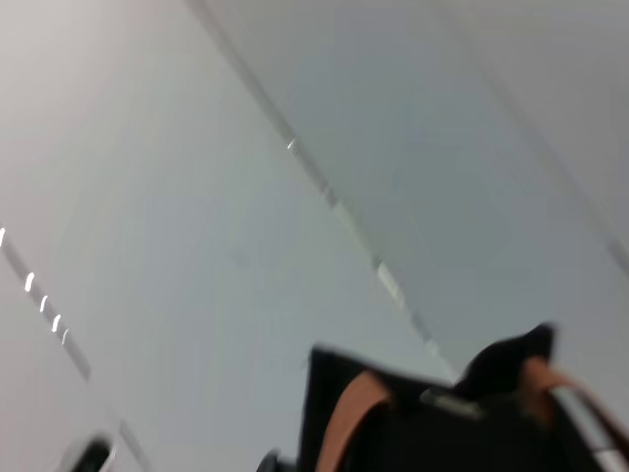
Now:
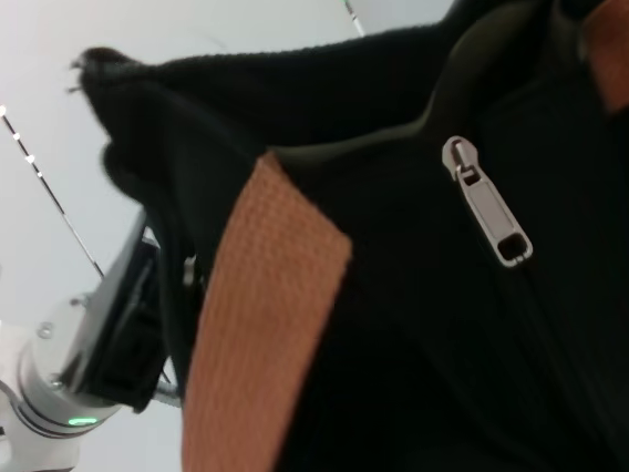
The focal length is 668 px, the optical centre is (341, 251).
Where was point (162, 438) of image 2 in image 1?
out of view
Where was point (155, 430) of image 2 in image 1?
out of view
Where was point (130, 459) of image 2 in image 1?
out of view
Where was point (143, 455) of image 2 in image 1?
out of view
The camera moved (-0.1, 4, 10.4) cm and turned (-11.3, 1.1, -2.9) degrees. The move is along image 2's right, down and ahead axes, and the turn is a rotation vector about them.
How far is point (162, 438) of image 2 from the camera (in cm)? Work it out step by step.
Match in image 1: out of view, so can't triangulate
Estimated depth ≈ 76.2 cm
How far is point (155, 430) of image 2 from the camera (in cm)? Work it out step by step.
Match in image 1: out of view, so can't triangulate
Estimated depth ≈ 75.9 cm
